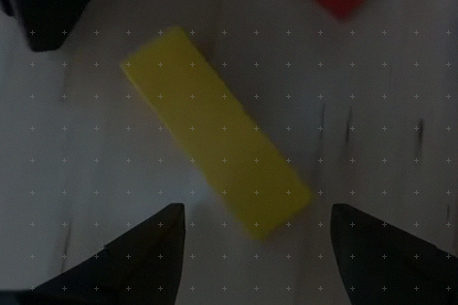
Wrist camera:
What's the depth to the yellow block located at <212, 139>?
0.118 meters

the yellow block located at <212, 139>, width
0.024 meters

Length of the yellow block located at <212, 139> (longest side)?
0.075 meters

